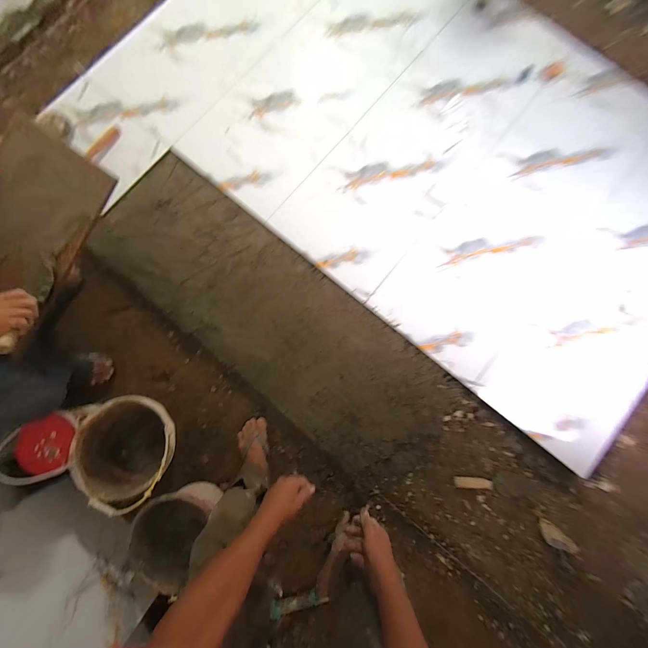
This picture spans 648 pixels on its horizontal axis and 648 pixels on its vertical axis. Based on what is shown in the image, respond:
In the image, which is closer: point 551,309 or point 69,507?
point 69,507

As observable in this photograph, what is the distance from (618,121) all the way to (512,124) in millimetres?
374

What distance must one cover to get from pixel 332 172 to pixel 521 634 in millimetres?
1810

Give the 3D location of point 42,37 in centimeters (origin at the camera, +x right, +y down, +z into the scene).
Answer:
(-122.6, -124.5, 126.3)

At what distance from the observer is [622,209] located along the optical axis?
1168mm

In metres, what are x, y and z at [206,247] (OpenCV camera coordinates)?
(-0.444, -0.289, 1.100)

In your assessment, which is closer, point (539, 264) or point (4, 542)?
point (4, 542)

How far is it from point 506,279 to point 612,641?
4.292 ft

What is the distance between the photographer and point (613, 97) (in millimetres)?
1147

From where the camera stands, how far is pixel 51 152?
0.753 m

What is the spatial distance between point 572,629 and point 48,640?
1574 mm

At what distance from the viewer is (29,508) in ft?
2.825

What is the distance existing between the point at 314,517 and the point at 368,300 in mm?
826

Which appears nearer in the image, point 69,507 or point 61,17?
point 69,507

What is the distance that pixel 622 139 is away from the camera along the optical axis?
1.130 m

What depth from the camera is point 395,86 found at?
1.194m

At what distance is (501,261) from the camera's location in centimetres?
114.4

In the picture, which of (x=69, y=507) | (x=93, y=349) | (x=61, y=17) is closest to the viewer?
(x=69, y=507)

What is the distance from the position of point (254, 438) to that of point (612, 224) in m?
1.668

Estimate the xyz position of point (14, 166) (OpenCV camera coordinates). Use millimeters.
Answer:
(-866, -441, 812)

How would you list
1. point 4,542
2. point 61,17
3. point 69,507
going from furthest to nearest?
point 61,17 > point 69,507 > point 4,542

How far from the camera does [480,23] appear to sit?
118.3 centimetres

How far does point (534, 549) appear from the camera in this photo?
1034 mm
